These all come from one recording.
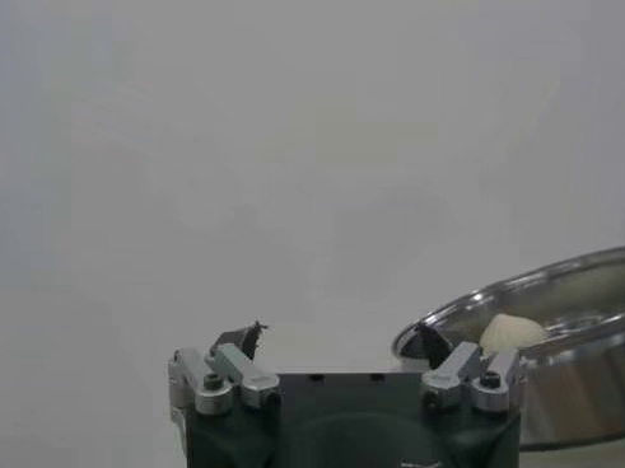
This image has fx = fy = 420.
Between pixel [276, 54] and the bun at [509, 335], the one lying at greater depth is pixel [276, 54].
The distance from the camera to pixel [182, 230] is 0.716 m.
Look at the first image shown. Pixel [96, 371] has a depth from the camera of 0.680 m.
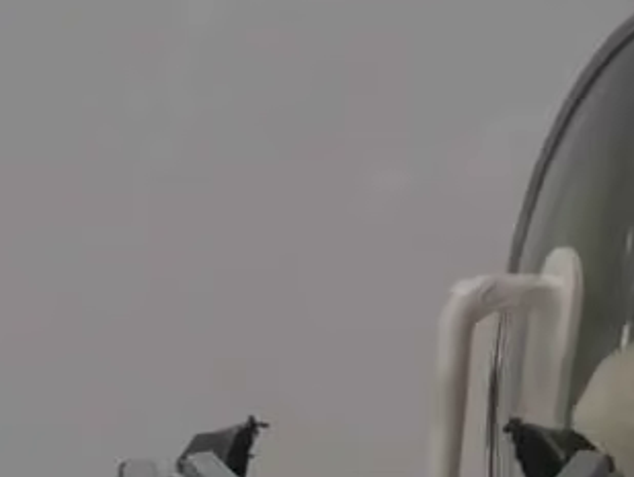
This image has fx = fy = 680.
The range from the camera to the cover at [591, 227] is 0.329 m.
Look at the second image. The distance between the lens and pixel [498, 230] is 0.611 m.
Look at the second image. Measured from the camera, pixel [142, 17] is 0.645 m away.
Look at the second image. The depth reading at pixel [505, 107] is 0.643 m.
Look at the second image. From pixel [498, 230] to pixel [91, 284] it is 0.359 m.
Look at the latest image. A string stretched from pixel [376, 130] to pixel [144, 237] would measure 0.229 m.
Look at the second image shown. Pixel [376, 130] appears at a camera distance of 0.631 m.
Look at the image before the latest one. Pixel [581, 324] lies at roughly 0.480 m from the camera.
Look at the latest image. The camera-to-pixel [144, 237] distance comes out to 0.593 m.
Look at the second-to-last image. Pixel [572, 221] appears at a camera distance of 0.814 m.
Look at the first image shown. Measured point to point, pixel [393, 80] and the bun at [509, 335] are 0.534 m apart.
